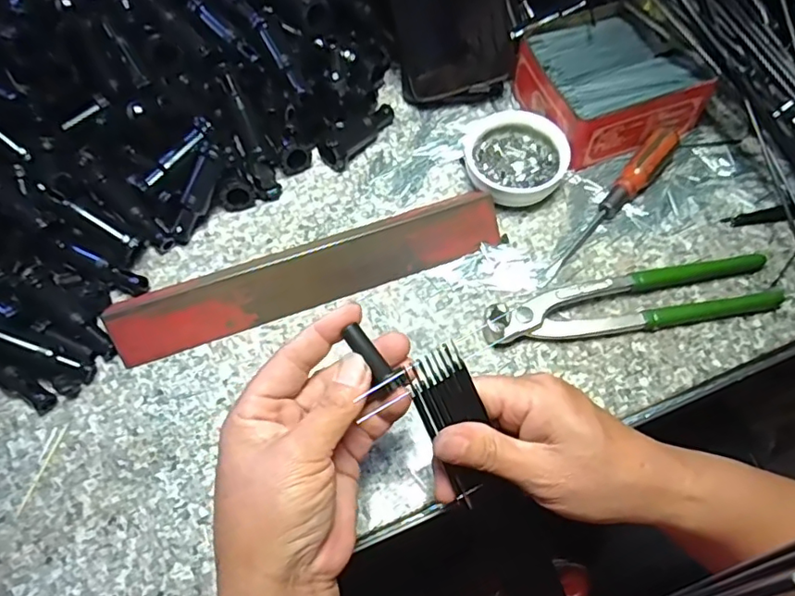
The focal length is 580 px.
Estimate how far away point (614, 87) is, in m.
0.410
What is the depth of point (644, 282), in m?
0.370
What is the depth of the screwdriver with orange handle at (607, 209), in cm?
40.2
